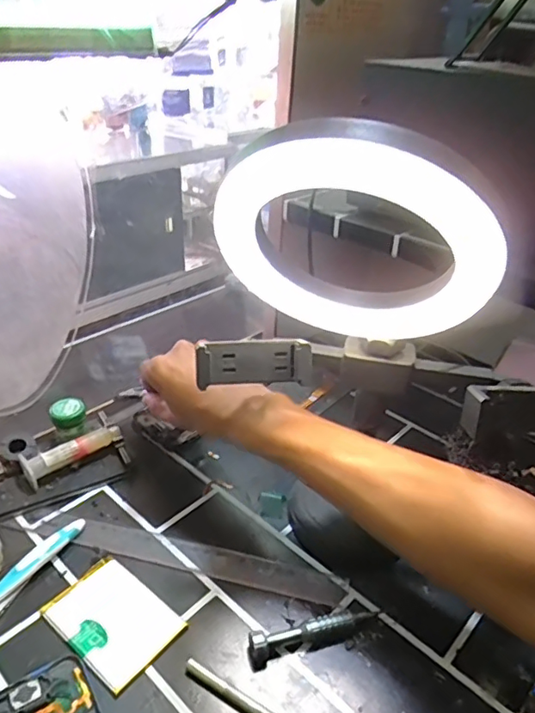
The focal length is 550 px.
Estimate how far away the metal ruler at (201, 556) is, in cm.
43.4
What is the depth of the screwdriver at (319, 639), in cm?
37.8
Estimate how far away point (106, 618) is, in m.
0.384
